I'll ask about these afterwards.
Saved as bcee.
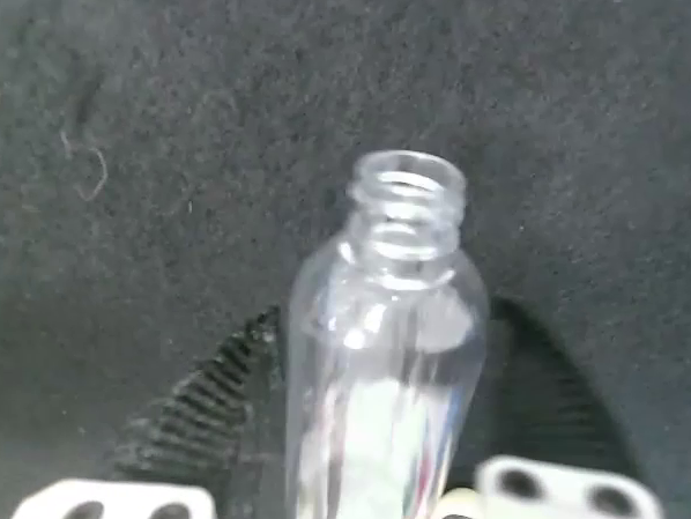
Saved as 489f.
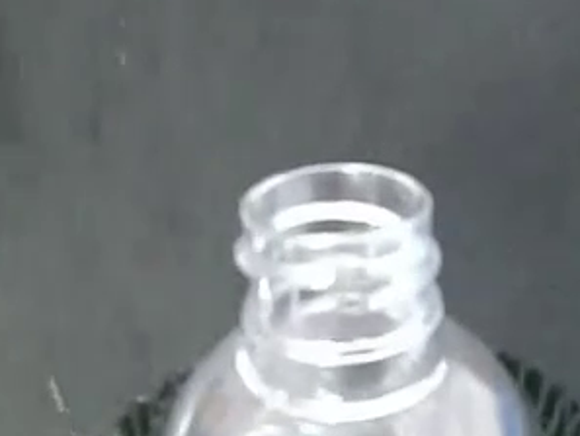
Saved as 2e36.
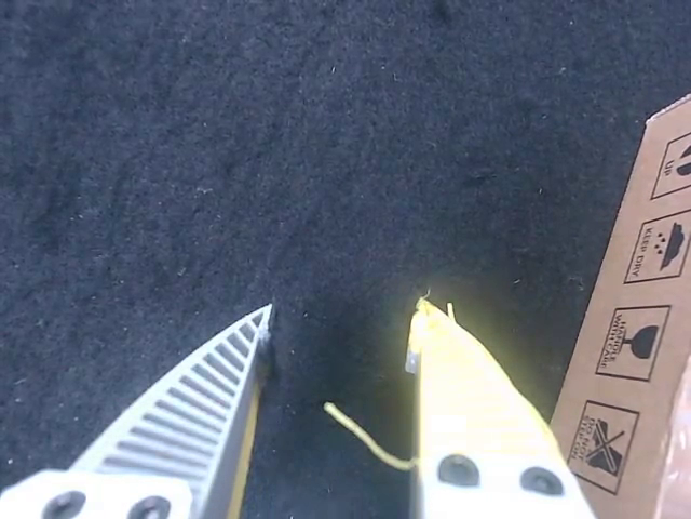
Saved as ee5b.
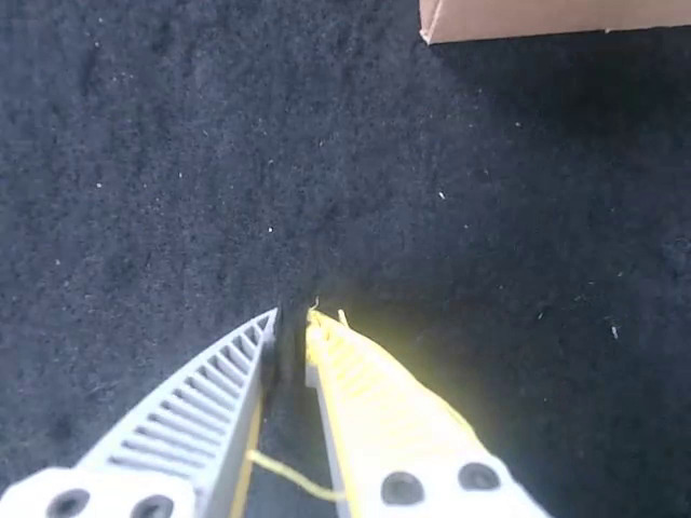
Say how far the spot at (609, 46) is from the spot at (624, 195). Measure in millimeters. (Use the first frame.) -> about 35 millimeters
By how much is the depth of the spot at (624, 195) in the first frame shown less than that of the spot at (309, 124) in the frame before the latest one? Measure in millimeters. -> 53 millimeters
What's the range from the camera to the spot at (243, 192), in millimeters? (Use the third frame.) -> about 171 millimeters
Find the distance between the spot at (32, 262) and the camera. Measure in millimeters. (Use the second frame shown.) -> about 214 millimeters
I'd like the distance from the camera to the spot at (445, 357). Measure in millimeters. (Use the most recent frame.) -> about 138 millimeters
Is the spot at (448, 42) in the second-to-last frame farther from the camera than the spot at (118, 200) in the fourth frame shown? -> yes
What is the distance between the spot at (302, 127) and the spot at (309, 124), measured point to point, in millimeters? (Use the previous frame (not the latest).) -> about 3 millimeters
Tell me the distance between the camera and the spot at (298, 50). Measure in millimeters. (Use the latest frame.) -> about 154 millimeters
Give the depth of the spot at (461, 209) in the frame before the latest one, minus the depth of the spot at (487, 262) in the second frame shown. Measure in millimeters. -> -48 millimeters
